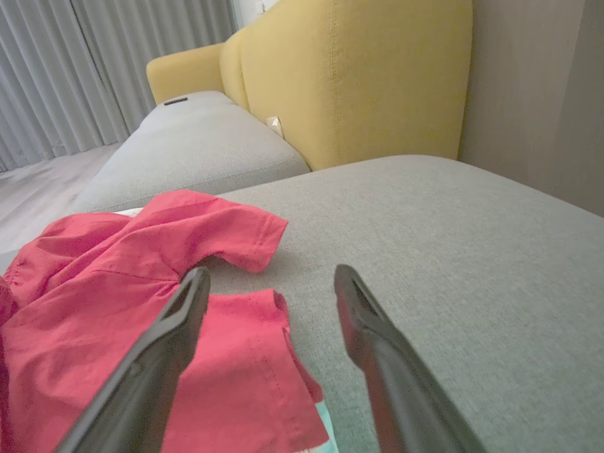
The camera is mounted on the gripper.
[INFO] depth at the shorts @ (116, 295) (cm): 21
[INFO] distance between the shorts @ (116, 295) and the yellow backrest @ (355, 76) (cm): 55
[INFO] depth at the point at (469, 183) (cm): 39
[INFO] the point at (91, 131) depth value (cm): 323
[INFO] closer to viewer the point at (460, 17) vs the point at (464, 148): point at (460, 17)
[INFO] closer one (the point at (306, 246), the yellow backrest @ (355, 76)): point at (306, 246)
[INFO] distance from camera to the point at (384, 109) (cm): 63
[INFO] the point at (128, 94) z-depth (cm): 323
